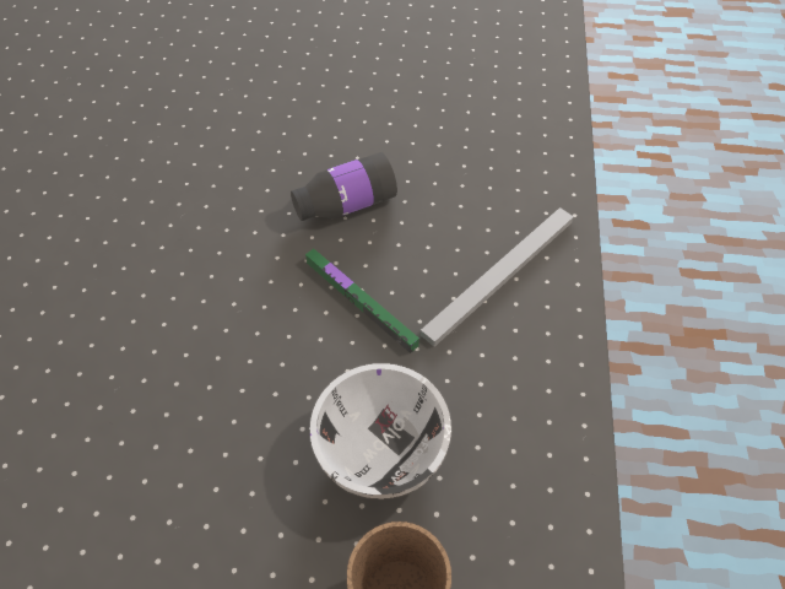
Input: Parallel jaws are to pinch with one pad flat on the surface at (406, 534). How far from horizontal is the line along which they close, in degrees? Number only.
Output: 4
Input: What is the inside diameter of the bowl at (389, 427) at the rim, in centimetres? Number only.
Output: 9.3
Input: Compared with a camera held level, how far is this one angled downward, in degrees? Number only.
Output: 55
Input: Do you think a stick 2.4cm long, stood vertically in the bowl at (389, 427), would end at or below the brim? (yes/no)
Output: yes
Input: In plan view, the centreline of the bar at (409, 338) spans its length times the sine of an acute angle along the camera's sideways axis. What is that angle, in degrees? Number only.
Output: 44
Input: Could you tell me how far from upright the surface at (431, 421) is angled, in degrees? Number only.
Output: 27
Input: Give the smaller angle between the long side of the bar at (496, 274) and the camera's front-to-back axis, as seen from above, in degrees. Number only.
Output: 45
